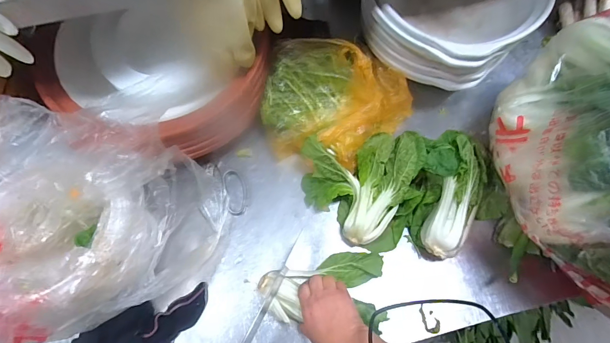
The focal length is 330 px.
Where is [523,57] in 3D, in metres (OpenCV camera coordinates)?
(0.465, -0.243, 0.708)

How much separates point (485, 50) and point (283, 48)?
33.8 cm

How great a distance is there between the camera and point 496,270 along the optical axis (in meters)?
0.572

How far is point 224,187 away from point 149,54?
0.264 metres

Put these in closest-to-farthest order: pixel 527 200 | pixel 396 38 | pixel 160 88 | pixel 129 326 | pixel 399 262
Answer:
pixel 527 200 < pixel 160 88 < pixel 129 326 < pixel 396 38 < pixel 399 262

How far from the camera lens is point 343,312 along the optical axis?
0.469m

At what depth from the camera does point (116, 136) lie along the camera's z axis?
1.402 ft

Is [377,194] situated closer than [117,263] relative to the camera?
No

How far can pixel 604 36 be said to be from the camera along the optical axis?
0.440 m

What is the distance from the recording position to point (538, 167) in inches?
16.73

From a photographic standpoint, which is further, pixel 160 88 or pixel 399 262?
pixel 399 262

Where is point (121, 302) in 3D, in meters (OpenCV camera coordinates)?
(-0.254, 0.180, 0.458)

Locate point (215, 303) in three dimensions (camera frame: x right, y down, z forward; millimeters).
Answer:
(-151, 223, 563)

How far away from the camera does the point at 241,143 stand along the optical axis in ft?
2.130

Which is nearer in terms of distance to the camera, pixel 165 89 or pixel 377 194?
pixel 165 89

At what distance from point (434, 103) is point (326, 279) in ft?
1.407

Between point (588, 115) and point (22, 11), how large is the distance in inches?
28.29

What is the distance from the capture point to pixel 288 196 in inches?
24.45

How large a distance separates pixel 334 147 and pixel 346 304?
0.263 m

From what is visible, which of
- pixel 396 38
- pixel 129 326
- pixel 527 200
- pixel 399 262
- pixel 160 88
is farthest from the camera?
pixel 399 262

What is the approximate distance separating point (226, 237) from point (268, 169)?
0.486 ft

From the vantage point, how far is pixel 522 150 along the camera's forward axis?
1.504 feet

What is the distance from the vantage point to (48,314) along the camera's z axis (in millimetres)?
408
